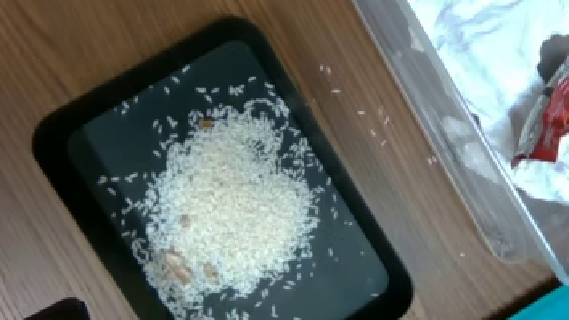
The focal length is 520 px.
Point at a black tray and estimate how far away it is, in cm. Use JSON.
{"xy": [95, 140], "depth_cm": 40.8}
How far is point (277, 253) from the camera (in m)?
0.430
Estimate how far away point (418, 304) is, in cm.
45.2
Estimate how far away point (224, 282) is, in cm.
42.2
